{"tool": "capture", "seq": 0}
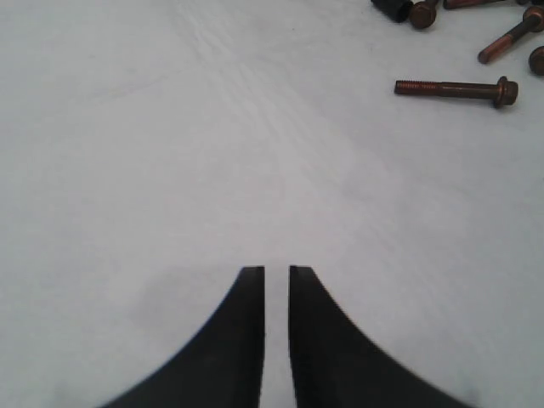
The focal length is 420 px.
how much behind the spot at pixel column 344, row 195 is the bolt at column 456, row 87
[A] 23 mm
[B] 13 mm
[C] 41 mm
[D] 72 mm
[C] 41 mm

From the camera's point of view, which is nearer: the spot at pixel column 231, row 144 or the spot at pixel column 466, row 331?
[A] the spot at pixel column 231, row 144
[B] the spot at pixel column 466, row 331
[B] the spot at pixel column 466, row 331

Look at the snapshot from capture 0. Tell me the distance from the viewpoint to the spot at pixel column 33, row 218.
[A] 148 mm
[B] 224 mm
[B] 224 mm

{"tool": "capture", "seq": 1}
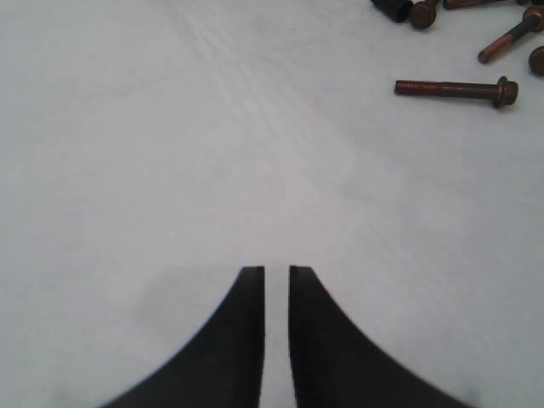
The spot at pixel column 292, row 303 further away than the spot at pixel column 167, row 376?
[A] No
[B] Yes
[B] Yes

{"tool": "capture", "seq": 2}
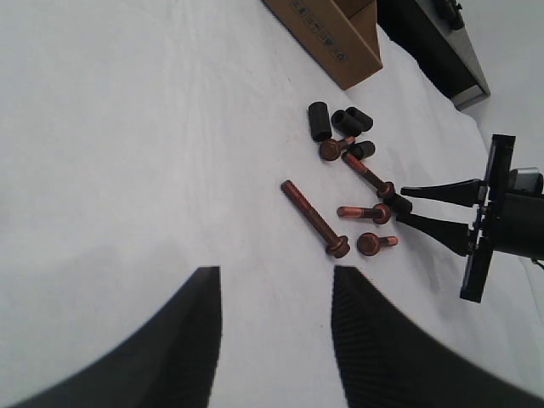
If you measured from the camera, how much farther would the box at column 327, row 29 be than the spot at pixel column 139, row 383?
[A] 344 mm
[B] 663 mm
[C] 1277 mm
[A] 344 mm

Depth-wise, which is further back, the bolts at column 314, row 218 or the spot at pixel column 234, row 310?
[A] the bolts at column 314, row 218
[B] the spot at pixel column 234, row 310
[A] the bolts at column 314, row 218

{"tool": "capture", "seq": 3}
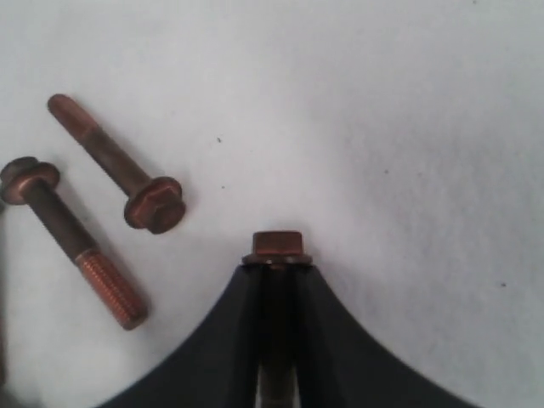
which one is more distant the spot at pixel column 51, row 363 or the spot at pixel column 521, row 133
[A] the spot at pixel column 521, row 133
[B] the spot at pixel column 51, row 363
[B] the spot at pixel column 51, row 363

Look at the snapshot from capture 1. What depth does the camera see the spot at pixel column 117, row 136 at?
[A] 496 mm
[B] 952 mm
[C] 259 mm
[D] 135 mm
[C] 259 mm

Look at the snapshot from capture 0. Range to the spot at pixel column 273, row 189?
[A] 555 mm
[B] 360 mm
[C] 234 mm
[C] 234 mm

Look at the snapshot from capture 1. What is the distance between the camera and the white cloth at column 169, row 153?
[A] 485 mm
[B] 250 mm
[B] 250 mm

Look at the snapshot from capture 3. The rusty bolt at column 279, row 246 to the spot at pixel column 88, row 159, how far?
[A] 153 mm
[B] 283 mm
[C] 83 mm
[C] 83 mm

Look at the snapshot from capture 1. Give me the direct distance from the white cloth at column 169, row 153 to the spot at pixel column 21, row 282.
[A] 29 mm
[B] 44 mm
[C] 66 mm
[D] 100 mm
[D] 100 mm

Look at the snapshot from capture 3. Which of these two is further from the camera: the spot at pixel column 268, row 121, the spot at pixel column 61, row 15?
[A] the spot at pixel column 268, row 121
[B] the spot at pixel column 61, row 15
[B] the spot at pixel column 61, row 15

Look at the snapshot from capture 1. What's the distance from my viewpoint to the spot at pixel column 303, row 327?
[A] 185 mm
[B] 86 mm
[B] 86 mm

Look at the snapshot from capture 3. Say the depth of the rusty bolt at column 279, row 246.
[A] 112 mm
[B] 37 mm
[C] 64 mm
[A] 112 mm

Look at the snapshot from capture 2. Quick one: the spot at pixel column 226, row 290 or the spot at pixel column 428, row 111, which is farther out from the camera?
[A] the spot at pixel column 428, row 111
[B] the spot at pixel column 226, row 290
[A] the spot at pixel column 428, row 111

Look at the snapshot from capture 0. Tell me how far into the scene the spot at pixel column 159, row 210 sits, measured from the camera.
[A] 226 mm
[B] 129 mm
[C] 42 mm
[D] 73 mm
[A] 226 mm

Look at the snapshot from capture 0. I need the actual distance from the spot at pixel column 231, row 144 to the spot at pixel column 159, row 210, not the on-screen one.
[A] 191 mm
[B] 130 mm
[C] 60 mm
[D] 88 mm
[C] 60 mm

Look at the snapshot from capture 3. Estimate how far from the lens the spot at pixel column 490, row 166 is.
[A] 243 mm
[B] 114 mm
[B] 114 mm

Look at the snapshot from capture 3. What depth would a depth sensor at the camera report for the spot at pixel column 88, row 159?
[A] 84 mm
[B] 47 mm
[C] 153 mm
[C] 153 mm

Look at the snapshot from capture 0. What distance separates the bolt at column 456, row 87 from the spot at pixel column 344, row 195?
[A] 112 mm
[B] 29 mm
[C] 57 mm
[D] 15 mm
[A] 112 mm

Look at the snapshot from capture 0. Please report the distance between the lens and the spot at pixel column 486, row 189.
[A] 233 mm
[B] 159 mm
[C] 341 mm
[A] 233 mm

